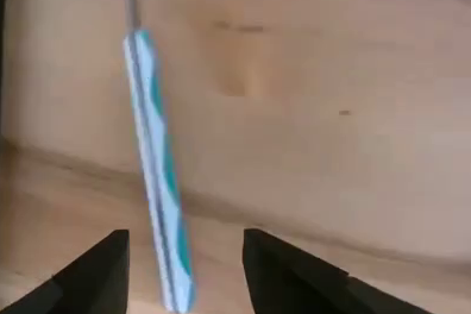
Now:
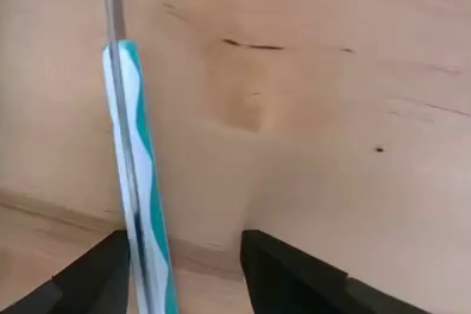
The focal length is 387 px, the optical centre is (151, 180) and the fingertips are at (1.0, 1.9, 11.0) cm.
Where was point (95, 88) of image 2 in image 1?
[116, 67]
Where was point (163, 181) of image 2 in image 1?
[174, 141]
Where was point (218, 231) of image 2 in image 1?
[219, 182]
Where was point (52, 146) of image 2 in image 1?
[82, 113]
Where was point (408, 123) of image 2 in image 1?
[369, 90]
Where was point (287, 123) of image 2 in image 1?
[271, 91]
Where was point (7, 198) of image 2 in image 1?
[45, 155]
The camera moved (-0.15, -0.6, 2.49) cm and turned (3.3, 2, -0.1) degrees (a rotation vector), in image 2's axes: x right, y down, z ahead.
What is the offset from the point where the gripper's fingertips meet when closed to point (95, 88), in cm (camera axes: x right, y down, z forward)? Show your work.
In image 1: (116, 67)
Lens distortion: small
Without the rotation = (116, 67) rotated by (-3.3, -2, 0.1) degrees = (103, 90)
Parallax in x = 103 - 95 = 8 px, too small to triangulate
Depth ≈ 9.4 cm
Right of the camera = (x - centre x) × depth / focal length = (95 - 151) × 9.4 / 387 = -1.4 cm
Down from the camera = (y - centre y) × depth / focal length = (88 - 180) × 9.4 / 387 = -2.2 cm
Offset = (right, down, depth) - fingertips = (-1.4, -2.2, 9.4) - (1.0, 1.9, 11.0) = (-2.4, -4.1, -1.6) cm
If I closed now, would that point be between the fingertips? no
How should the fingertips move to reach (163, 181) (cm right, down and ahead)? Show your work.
In image 1: (174, 141)
Lens distortion: small
Without the rotation = (174, 141) rotated by (-3.3, -2, 0.1) degrees = (160, 163)
Parallax in y = 163 - 181 = -18 px
Pixels from centre = 163 - 180 = -17 px
Depth = (focal length × move down - pixels from centre × move ahead) / parallax = (387 × (-0.6) - (-17) × 2.49) / (-18) = (-232.2 - (-42.33)) / (-18) = -189.87 / (-18) = 10.5 cm
Right of the camera = (x - centre x) × depth / focal length = (163 - 151) × 10.5 / 387 = 0.3 cm
Down from the camera = (y - centre y) × depth / focal length = (181 - 180) × 10.5 / 387 = 0.0 cm
Offset = (right, down, depth) - fingertips = (0.3, 0.0, 10.5) - (1.0, 1.9, 11.0) = (-0.7, -1.9, -0.5) cm
If I closed now, would that point be between the fingertips? no
